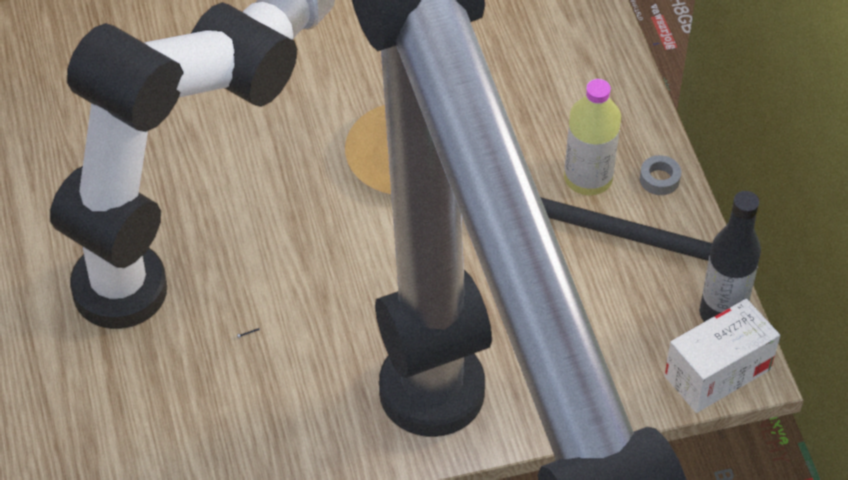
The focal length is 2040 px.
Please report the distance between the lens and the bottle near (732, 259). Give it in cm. 248 centimeters
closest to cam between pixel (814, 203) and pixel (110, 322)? pixel (110, 322)
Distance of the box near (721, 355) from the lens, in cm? 248 centimeters
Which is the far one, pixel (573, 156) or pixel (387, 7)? pixel (573, 156)
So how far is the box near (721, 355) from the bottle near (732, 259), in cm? 12 centimeters
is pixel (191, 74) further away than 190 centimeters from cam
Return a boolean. true
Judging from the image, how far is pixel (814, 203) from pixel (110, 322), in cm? 106 centimeters
